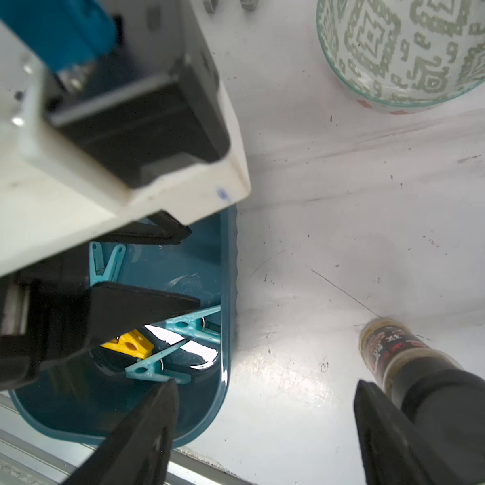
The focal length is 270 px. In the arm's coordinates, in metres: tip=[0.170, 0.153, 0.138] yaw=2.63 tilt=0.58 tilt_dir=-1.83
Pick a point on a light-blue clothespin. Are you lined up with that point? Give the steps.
Light-blue clothespin: at (99, 270)
Where the gripper would land: (294, 325)
Offset right in the picture ≈ -0.174 m
Offset up in the picture ≈ 0.041 m
Picture right, in the arm's axes = (cos(yaw), sin(yaw)) = (cos(2.63), sin(2.63)) = (-0.872, 0.490)
Picture up, in the arm's axes = (-sin(yaw), cos(yaw)) = (-0.490, -0.872)
Move = offset right × picture right + offset up × picture up = -0.174 × (-0.872, 0.490) + 0.041 × (-0.490, -0.872) = (0.132, -0.121) m
Goal = tip + move = (0.170, 0.153) + (0.132, -0.121) = (0.302, 0.032) m
Distance to move = √(0.132² + (-0.121)²) = 0.179 m
Lined up (within 0.02 m)? 0.179 ≥ 0.02, so no
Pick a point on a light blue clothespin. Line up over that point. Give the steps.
Light blue clothespin: at (188, 324)
Where the gripper would land: (294, 325)
Offset right in the picture ≈ -0.086 m
Offset up in the picture ≈ 0.000 m
Picture right, in the arm's axes = (cos(yaw), sin(yaw)) = (cos(2.63), sin(2.63)) = (-0.872, 0.490)
Picture up, in the arm's axes = (-sin(yaw), cos(yaw)) = (-0.490, -0.872)
Move = offset right × picture right + offset up × picture up = -0.086 × (-0.872, 0.490) + 0.000 × (-0.490, -0.872) = (0.075, -0.042) m
Goal = tip + move = (0.170, 0.153) + (0.075, -0.042) = (0.245, 0.111) m
Distance to move = √(0.075² + (-0.042)²) = 0.086 m
Lined up before the move (within 0.02 m)? 0.086 ≥ 0.02, so no
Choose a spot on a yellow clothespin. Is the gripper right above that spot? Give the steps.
Yellow clothespin: at (129, 344)
Where the gripper would land: (294, 325)
Offset right in the picture ≈ -0.140 m
Offset up in the picture ≈ -0.018 m
Picture right, in the arm's axes = (cos(yaw), sin(yaw)) = (cos(2.63), sin(2.63)) = (-0.872, 0.490)
Picture up, in the arm's axes = (-sin(yaw), cos(yaw)) = (-0.490, -0.872)
Move = offset right × picture right + offset up × picture up = -0.140 × (-0.872, 0.490) + (-0.018) × (-0.490, -0.872) = (0.131, -0.053) m
Goal = tip + move = (0.170, 0.153) + (0.131, -0.053) = (0.301, 0.100) m
Distance to move = √(0.131² + (-0.053)²) = 0.141 m
Lined up (within 0.02 m)? 0.141 ≥ 0.02, so no
